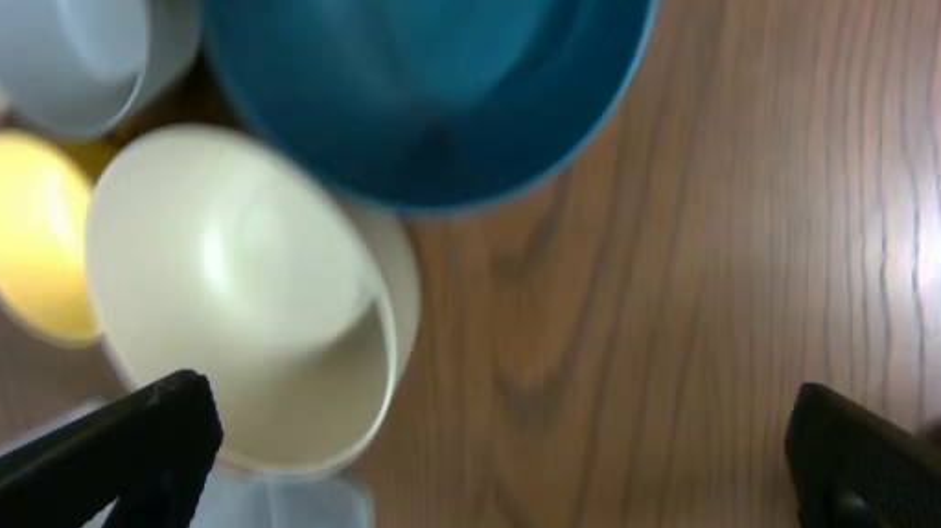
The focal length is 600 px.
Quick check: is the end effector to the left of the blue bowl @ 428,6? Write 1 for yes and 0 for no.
0
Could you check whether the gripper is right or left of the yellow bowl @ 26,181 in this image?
right
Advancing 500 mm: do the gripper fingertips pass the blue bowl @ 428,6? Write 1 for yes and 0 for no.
1
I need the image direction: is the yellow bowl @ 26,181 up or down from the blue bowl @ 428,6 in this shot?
down
